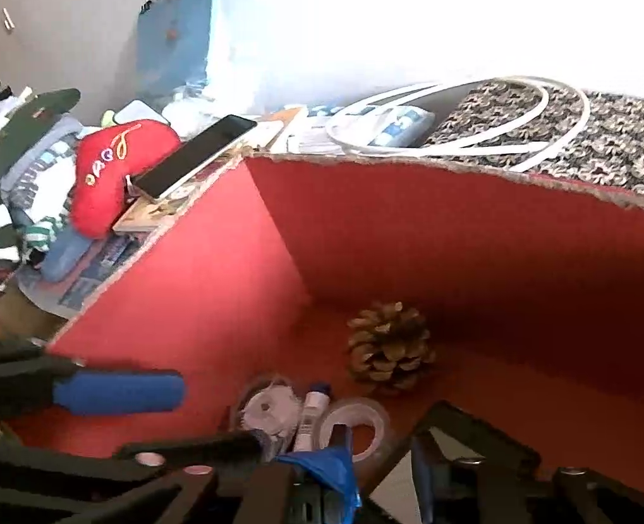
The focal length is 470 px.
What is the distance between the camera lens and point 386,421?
0.228 metres

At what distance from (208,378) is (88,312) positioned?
9.1 centimetres

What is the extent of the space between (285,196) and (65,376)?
0.146m

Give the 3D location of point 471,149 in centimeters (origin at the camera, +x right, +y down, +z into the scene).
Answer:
(12.7, -10.0, 38.9)

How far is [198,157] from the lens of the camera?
0.561 m

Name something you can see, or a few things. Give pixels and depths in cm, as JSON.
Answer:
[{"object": "box", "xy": [574, 302], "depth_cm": 17.8}]

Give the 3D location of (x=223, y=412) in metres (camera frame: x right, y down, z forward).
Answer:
(-0.062, 0.090, 0.276)

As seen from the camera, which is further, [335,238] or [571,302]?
[335,238]

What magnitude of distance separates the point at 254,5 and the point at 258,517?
75.2cm

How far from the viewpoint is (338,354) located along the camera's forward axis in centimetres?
28.5

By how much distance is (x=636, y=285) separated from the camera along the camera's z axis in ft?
0.497

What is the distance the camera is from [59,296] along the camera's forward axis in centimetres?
53.7

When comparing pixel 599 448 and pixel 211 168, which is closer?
pixel 599 448

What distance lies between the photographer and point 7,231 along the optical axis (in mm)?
581

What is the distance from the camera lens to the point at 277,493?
77mm

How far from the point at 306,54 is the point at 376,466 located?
63.1cm

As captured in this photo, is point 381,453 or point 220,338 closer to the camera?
point 381,453

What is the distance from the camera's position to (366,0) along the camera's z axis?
56.5 centimetres
